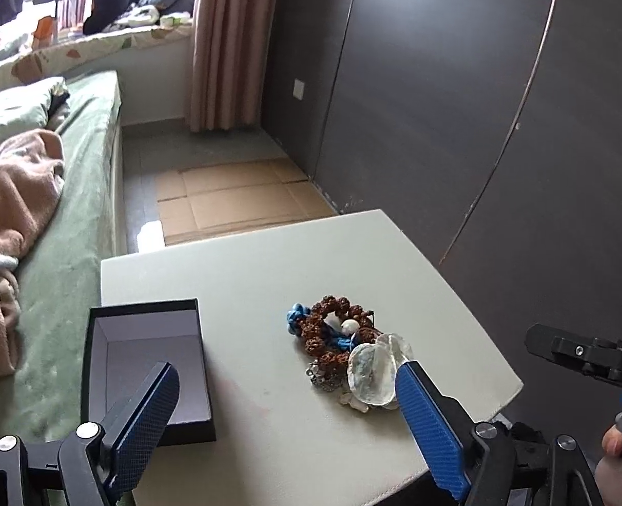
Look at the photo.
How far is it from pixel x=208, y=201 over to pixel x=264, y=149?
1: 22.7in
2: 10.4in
1
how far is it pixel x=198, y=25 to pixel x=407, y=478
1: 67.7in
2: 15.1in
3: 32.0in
1
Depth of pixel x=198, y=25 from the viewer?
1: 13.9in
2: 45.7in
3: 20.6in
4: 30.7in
2
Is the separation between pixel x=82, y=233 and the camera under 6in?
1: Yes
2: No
2
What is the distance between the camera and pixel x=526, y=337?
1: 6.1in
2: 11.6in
1
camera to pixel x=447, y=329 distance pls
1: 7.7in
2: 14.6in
2
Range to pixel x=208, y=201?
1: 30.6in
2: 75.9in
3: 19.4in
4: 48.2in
4
